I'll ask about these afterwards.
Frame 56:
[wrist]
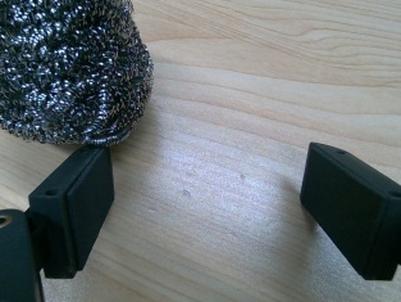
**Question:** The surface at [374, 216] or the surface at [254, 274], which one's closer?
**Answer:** The surface at [374, 216] is closest.

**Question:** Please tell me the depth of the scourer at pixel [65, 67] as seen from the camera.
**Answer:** It's 7.4 centimetres away.

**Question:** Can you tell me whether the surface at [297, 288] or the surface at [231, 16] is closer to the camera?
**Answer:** Going with the surface at [297, 288].

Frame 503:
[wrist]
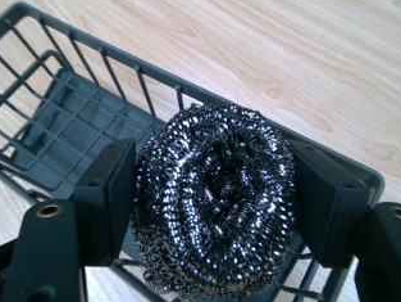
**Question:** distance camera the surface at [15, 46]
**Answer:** Looks like 29.5 centimetres.

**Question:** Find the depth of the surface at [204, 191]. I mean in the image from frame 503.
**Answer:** 8.4 centimetres or so.

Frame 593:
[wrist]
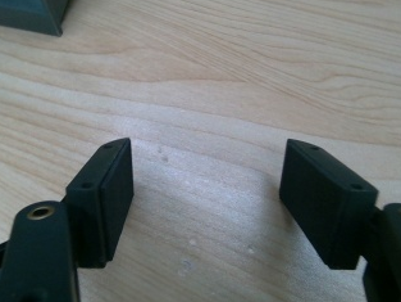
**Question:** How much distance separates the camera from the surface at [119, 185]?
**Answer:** Around 7.9 centimetres.

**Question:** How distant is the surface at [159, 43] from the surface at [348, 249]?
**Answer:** approx 12.8 centimetres

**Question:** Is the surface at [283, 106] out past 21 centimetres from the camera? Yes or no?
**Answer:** No.

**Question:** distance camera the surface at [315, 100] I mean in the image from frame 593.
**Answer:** 13.8 centimetres, roughly.

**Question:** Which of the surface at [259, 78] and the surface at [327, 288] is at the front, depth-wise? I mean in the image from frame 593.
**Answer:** Should be the surface at [327, 288].

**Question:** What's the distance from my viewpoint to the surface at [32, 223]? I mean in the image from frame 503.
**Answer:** I'd estimate 6.1 centimetres.

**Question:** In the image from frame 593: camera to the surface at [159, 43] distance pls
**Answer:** It's about 14.9 centimetres away.

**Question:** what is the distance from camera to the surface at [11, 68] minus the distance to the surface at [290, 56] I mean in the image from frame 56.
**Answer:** Estimated -7.2 centimetres.

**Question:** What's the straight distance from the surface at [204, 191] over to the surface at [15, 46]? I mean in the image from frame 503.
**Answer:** Just about 32.0 centimetres.

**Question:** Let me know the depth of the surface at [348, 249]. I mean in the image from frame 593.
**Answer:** I'd estimate 7.3 centimetres.

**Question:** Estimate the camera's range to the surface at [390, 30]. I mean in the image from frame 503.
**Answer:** Estimated at 28.0 centimetres.

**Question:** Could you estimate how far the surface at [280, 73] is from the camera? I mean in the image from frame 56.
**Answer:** The surface at [280, 73] sits about 14.1 centimetres away.

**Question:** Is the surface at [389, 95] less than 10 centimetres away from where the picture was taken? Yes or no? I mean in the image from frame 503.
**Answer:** No.

